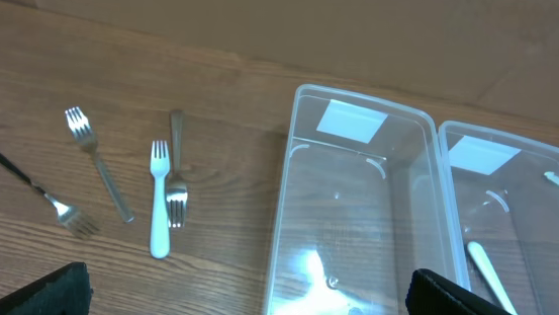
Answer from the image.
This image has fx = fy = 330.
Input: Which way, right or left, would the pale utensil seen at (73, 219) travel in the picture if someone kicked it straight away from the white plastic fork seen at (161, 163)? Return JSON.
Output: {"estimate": "left"}
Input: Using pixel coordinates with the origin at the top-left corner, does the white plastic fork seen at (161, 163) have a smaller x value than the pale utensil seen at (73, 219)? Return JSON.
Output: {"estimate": "no"}
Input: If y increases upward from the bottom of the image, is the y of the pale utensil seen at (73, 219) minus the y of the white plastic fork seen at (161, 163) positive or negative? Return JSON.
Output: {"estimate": "negative"}
